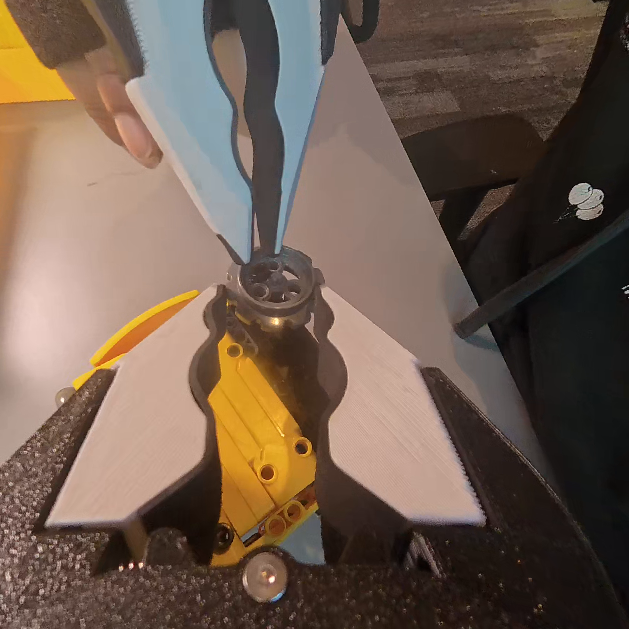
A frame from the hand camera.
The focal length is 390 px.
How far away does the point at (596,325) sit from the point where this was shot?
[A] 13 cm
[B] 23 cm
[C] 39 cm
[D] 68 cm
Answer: [B] 23 cm
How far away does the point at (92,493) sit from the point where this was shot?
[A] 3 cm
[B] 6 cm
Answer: [B] 6 cm
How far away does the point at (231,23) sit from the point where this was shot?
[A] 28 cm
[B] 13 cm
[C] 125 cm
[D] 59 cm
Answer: [B] 13 cm
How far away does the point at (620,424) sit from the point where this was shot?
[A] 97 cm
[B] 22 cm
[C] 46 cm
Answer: [B] 22 cm
